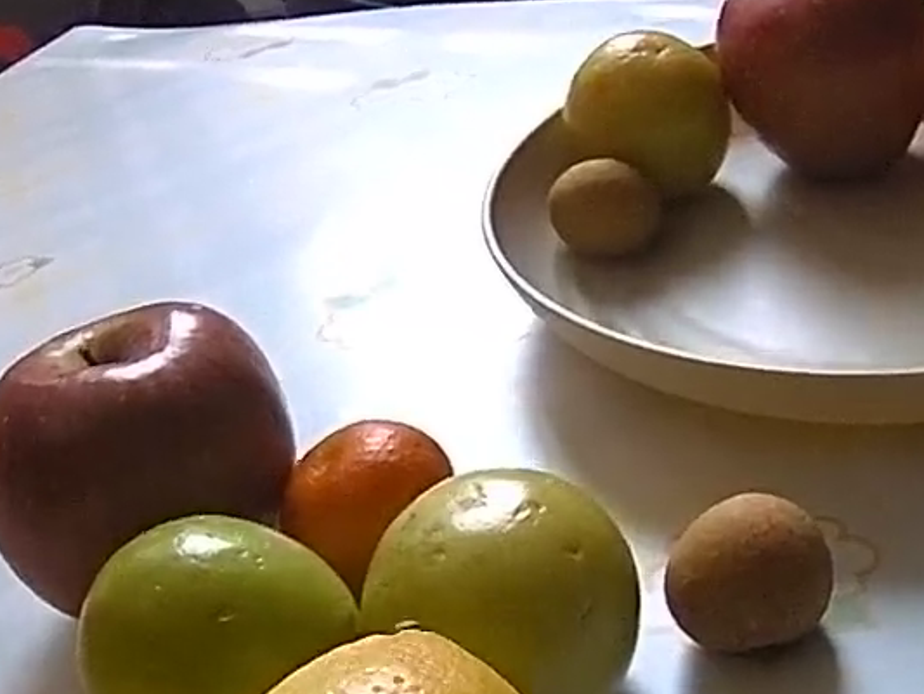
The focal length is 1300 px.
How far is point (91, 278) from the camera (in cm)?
41.6
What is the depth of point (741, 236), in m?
0.325
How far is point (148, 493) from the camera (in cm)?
24.0
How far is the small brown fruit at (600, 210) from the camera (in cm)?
33.9
